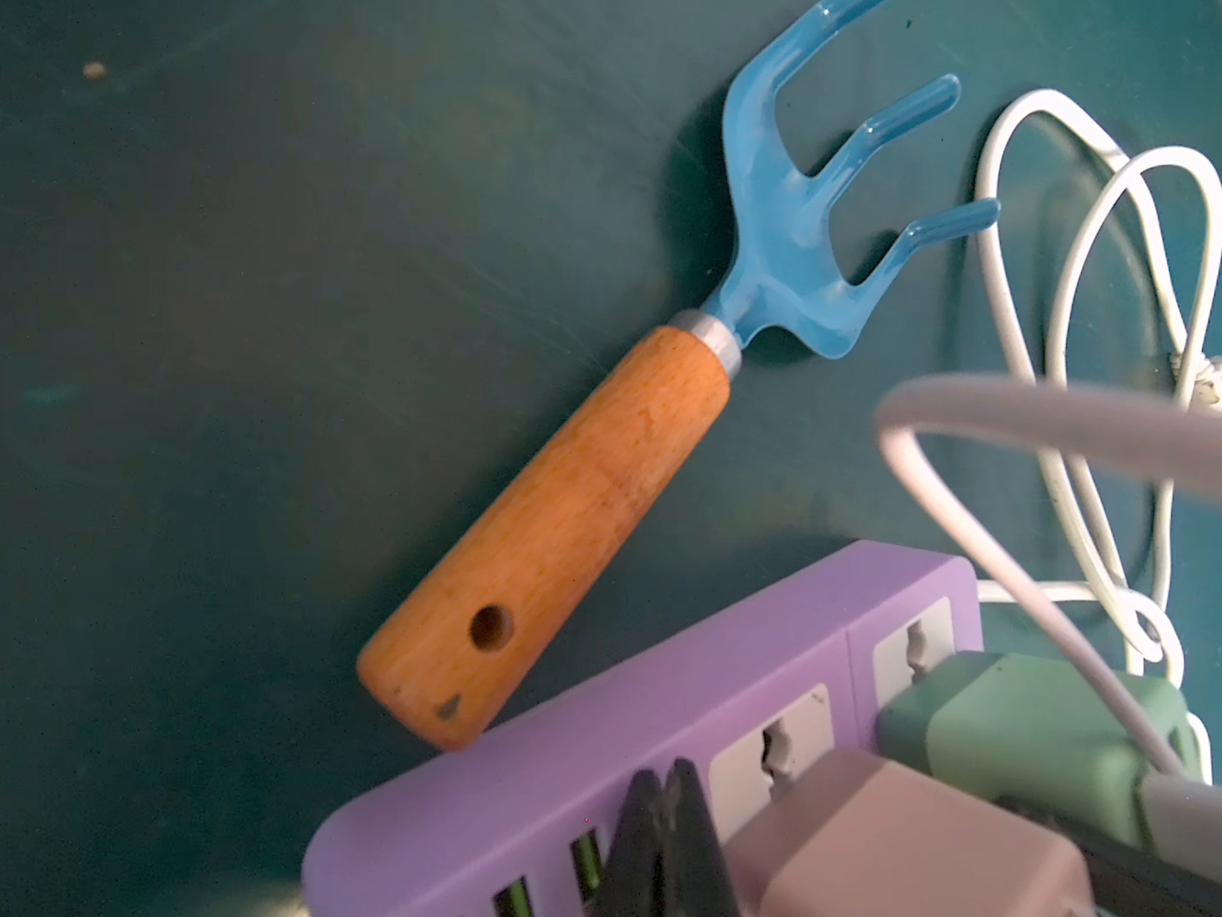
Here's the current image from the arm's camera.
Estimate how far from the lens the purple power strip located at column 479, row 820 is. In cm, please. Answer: about 8.4 centimetres
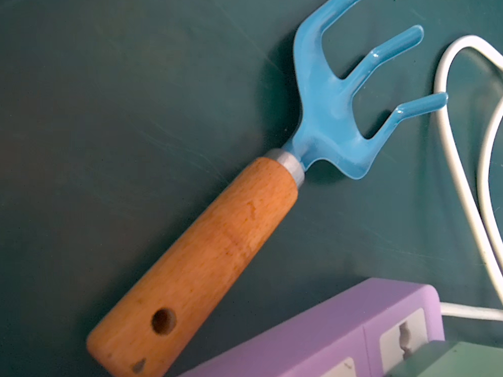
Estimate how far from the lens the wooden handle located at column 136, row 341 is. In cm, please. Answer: about 8.8 centimetres
